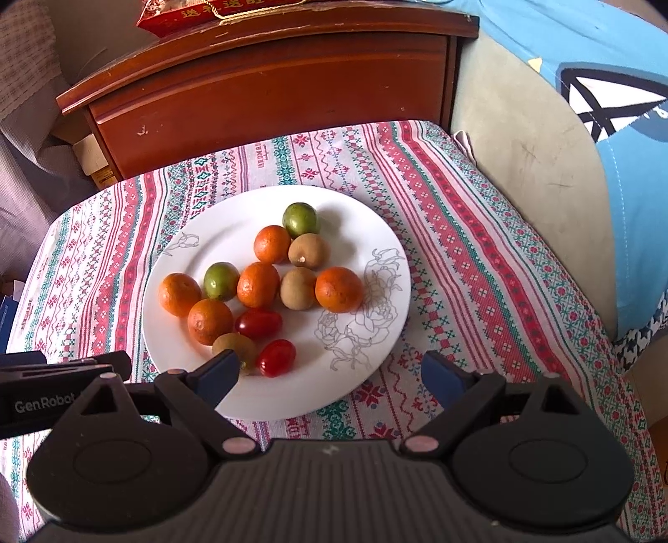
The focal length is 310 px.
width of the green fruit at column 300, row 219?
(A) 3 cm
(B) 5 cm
A

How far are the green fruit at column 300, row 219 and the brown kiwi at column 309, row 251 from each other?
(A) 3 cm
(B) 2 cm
A

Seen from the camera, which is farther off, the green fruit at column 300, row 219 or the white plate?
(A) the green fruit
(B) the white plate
A

